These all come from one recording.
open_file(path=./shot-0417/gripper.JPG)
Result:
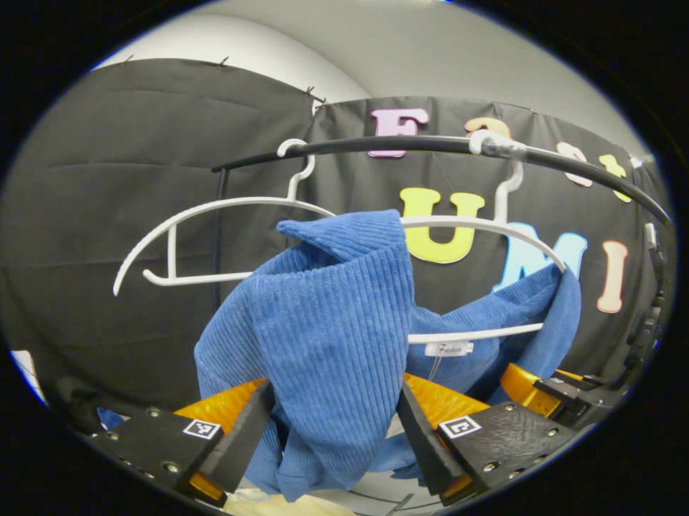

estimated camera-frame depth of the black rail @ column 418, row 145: 187 millimetres
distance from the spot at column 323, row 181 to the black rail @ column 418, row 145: 936 millimetres
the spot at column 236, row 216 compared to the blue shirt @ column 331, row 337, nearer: the blue shirt @ column 331, row 337
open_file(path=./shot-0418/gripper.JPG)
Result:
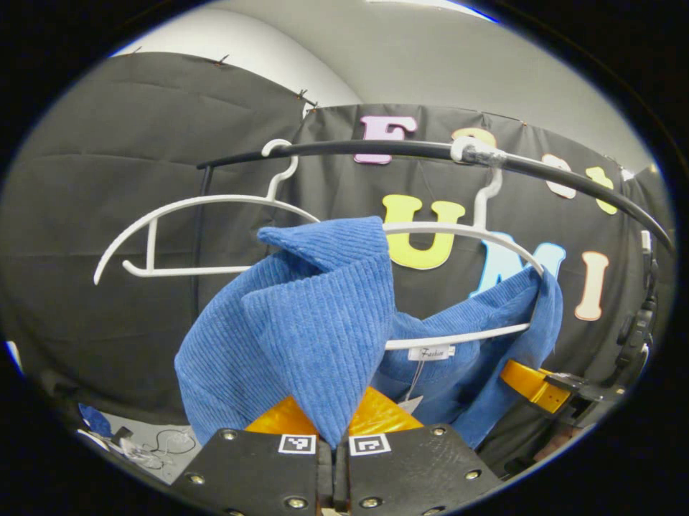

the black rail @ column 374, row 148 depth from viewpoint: 211 millimetres
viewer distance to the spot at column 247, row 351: 110 millimetres
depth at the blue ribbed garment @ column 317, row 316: 90 millimetres
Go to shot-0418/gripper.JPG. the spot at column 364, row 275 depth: 100 millimetres
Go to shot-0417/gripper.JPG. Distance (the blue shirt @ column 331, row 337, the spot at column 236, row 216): 935 millimetres
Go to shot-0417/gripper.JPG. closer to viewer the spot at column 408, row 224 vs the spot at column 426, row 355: the spot at column 408, row 224
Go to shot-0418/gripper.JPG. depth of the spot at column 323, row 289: 96 millimetres
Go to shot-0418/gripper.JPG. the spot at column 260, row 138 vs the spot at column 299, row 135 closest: the spot at column 260, row 138
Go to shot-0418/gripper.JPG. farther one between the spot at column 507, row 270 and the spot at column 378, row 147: the spot at column 507, row 270
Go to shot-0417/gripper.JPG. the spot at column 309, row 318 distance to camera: 91 millimetres
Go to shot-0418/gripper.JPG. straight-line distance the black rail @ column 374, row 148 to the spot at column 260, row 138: 1031 millimetres
